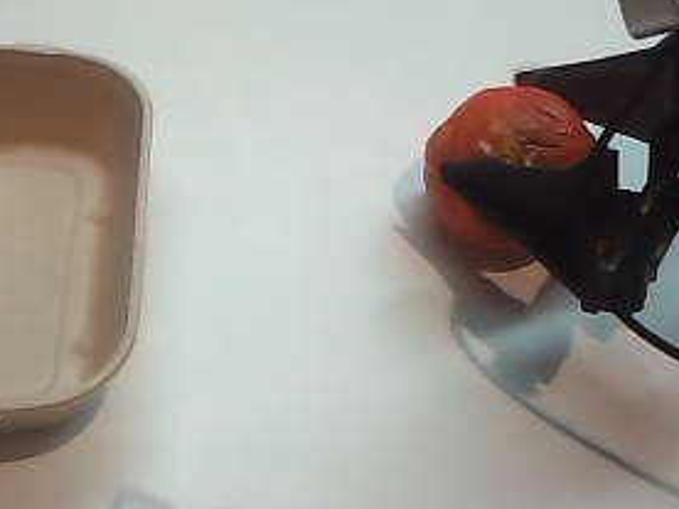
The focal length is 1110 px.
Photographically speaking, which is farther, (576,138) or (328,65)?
(328,65)

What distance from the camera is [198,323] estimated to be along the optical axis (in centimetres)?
47.7

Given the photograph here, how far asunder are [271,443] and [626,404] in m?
0.152

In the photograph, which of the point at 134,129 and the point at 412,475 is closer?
the point at 412,475

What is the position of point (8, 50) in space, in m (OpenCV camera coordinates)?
(-0.148, -0.092, 0.485)

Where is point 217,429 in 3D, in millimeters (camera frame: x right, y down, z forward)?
(-49, 70, 449)

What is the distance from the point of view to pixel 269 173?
0.535 meters

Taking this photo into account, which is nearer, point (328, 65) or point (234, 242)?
point (234, 242)

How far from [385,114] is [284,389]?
0.174 meters

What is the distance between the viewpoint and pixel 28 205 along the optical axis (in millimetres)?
495

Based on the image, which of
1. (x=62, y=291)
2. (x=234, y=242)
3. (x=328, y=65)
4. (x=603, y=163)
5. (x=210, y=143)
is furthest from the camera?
(x=328, y=65)

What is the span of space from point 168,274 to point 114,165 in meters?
0.058

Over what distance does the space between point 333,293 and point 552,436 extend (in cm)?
10.7

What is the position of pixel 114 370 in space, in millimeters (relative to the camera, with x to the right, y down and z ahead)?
(-81, 42, 398)

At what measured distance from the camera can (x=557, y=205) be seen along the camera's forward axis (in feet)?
1.477

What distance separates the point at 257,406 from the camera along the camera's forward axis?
18.02 inches

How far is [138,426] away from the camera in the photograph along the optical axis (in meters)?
0.443

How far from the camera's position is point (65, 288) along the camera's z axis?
473 mm

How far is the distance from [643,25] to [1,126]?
28.0cm

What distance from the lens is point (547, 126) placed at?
486 millimetres

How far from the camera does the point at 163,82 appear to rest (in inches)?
22.02

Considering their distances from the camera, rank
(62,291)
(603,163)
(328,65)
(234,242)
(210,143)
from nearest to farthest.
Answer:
(603,163), (62,291), (234,242), (210,143), (328,65)

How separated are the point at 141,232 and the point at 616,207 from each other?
0.181 m
